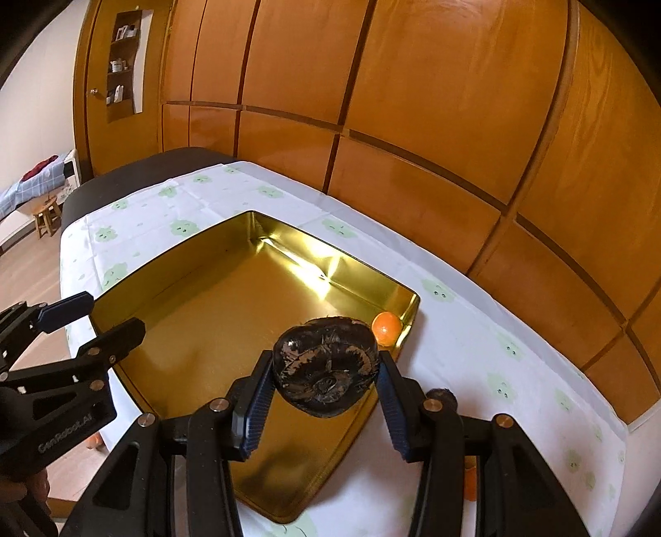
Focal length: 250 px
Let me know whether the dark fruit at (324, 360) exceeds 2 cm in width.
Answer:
Yes.
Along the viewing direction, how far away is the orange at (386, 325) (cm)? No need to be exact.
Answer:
Approximately 28 cm.
